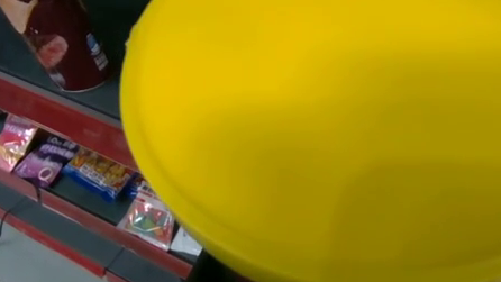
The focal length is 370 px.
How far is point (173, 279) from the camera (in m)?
1.129
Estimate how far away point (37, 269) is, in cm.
123.4
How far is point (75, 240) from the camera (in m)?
1.192
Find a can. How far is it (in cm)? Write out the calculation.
Position in the image: (44, 11)
Endpoints: (30, 48), (85, 10)
Size in the image = sqrt((85 - 30)^2 + (48 - 10)^2) = 67 px
Actual size: about 5.9 cm
Distance from the camera = focal length * actual size / size in the image = 370 * 5.9 / 67 = 32.6 cm
